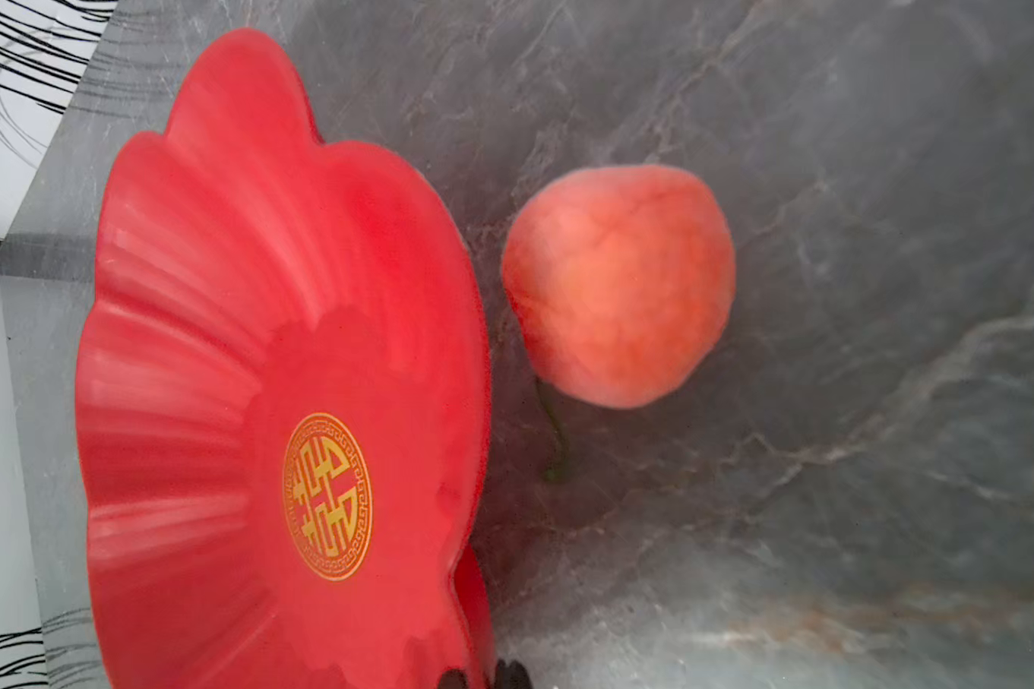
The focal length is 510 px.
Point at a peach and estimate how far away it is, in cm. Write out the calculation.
Location: (621, 249)
Opposite edges: (519, 320), (732, 243)
Apparent size = √((732 - 519)² + (320 - 243)²) = 226 px
Physical size ≈ 3.9 cm
Distance from the camera = focal length · physical size / apparent size = 510 · 3.9 / 226 = 8.8 cm
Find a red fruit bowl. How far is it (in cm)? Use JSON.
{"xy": [286, 376], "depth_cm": 20.7}
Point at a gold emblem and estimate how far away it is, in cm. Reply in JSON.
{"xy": [327, 477], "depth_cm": 19.2}
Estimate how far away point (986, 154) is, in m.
0.08
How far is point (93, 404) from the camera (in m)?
0.23
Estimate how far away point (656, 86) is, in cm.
11.5
